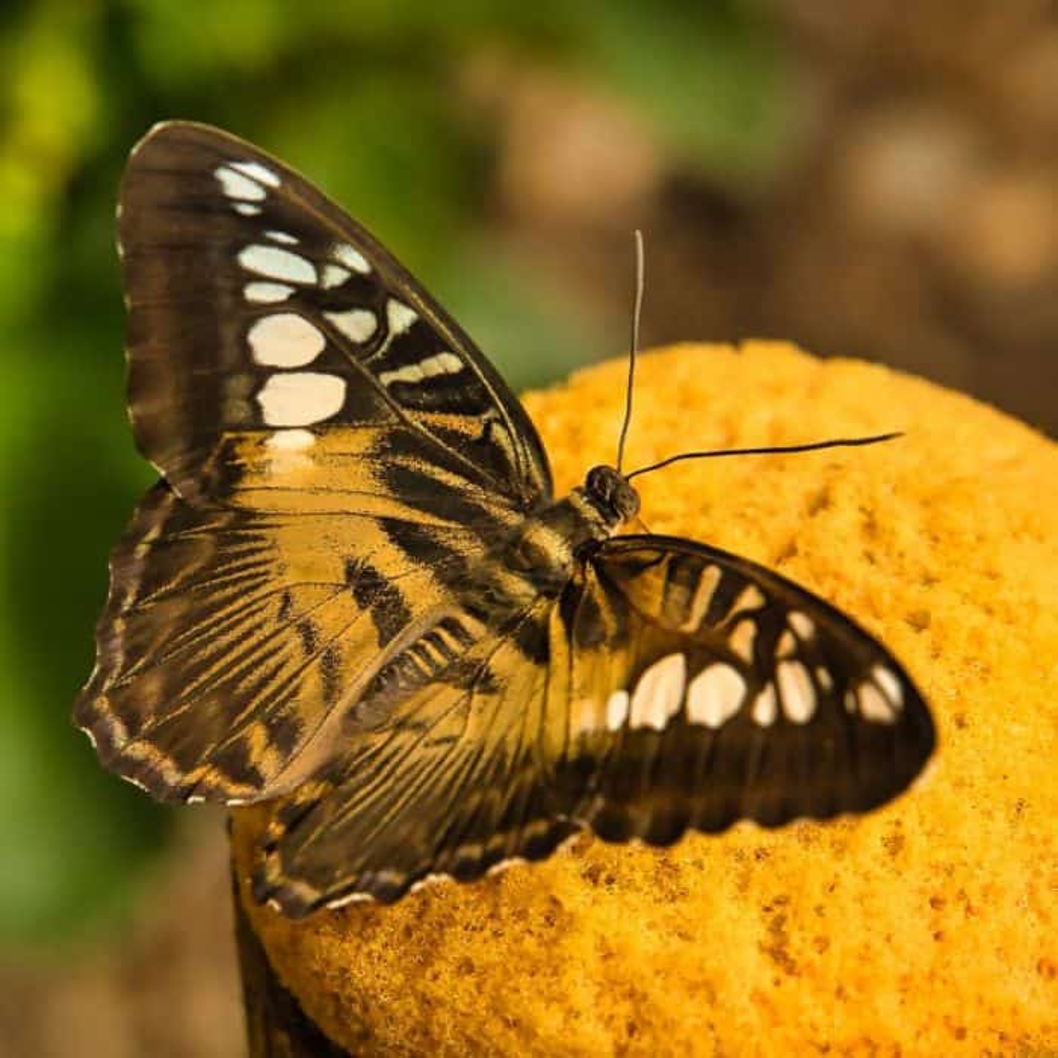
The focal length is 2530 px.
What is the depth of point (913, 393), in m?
0.222
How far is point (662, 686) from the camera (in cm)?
18.1
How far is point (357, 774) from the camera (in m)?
0.191
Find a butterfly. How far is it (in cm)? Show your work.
Pixel: (420, 582)
Endpoints: (130, 352), (825, 818)
Apparent size = sqrt((825 - 130)**2 + (818 - 352)**2) = 837 px
Physical size ~ 6.6 cm
Depth = focal length * physical size / apparent size = 2530 * 6.6 / 837 = 19.9 cm
